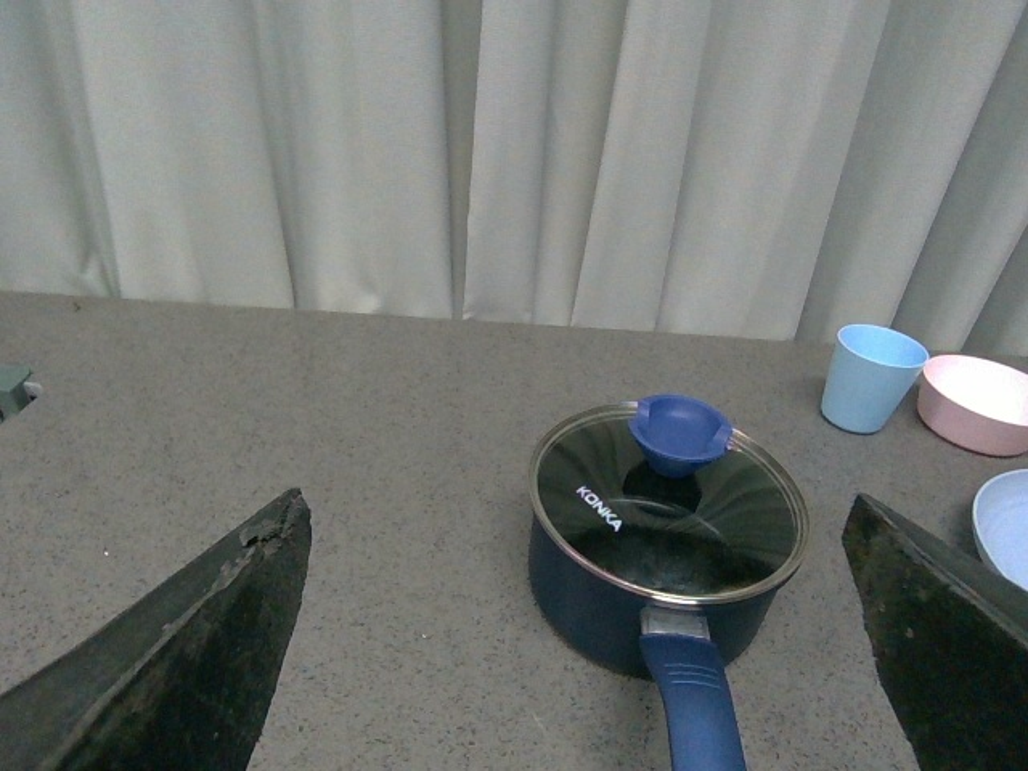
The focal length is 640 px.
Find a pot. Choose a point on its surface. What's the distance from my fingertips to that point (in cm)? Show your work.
Where the fingertips would meet: pixel (578, 512), depth ≈ 10.2 cm
Pot: pixel (654, 595), depth ≈ 32.0 cm
Forward = object depth − fingertip depth = 32.0 − 10.2 = 21.8 cm
Right of the fingertips ≈ 6.0 cm
Down from the fingertips ≈ 8.1 cm
Distance = √(forward² + right² + down²) = √(21.8² + 6.0² + 8.1²) = 24.0 cm
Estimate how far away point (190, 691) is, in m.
0.07
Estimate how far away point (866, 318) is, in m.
0.73
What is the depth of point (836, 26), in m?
0.56
